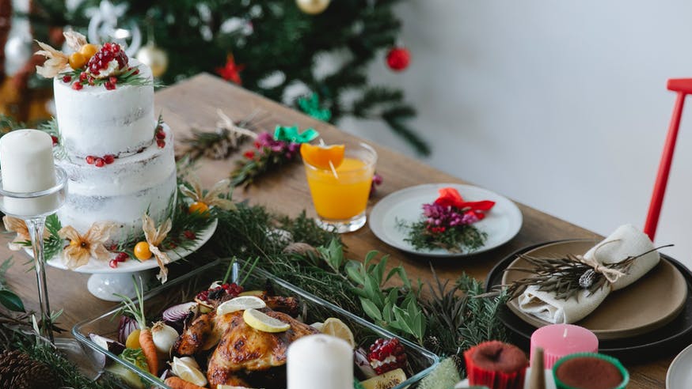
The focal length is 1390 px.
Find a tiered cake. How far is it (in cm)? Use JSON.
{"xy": [113, 148], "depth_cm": 165.8}
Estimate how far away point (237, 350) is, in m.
1.488
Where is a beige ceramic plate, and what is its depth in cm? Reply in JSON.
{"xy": [621, 303], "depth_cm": 164.5}
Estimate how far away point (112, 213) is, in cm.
168.7
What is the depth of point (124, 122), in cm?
164.9
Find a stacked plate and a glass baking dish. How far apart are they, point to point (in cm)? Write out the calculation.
Stacked plate: at (623, 310), depth ≈ 163.2 cm
Glass baking dish: at (260, 282), depth ≈ 167.0 cm
Gap in the image plane ≈ 42.8 cm
Depth gap = 167.0 - 163.2 = 3.8 cm
Distance = √(gap in the image plane² + depth gap²) = √(42.8² + 3.8²) = 43.0 cm
